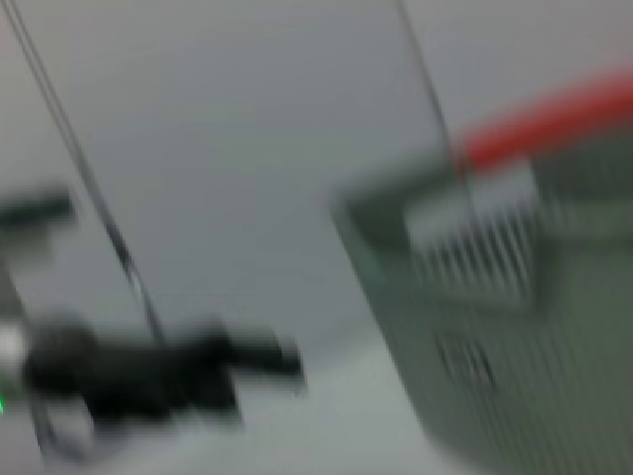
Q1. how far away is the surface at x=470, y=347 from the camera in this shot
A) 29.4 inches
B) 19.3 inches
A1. B

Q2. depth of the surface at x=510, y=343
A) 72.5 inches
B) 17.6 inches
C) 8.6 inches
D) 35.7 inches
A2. B

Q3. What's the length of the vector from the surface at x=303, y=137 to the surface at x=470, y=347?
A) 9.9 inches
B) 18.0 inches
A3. B

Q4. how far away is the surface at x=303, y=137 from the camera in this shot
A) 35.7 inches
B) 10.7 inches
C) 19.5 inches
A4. A

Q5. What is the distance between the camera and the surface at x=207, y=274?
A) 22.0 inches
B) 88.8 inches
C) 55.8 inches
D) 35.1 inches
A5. D

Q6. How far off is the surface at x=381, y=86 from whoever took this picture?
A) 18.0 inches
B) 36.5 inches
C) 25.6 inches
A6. B

